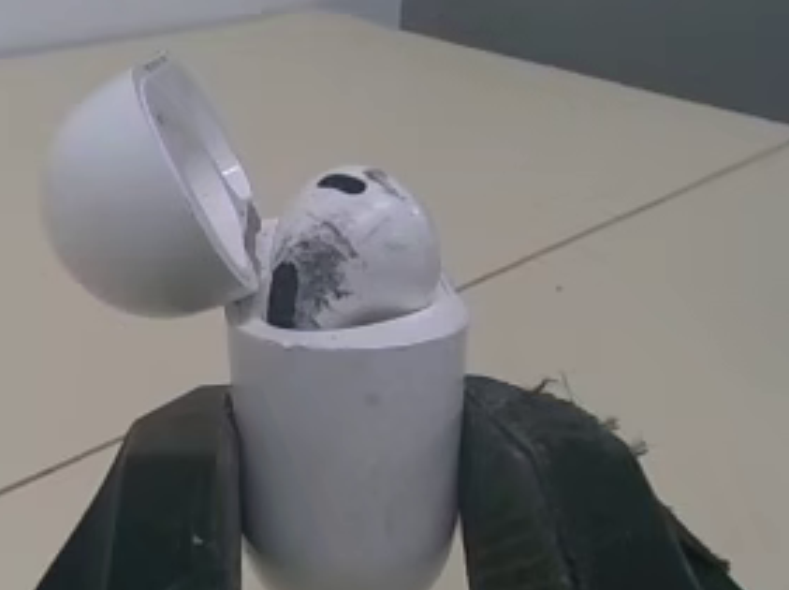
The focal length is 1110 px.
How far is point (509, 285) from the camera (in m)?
0.427
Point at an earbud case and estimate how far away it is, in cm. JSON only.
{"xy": [343, 470], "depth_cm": 8.4}
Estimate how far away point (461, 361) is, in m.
0.087
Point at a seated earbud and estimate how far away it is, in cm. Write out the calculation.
Pixel: (352, 245)
Opposite edges: (270, 248), (439, 248)
Span in the image = 439 - 270 = 169 px
Actual span ~ 1.3 cm
Depth = focal length * actual span / span in the image = 1110 * 1.3 / 169 = 8.5 cm
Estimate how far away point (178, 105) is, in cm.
8.9
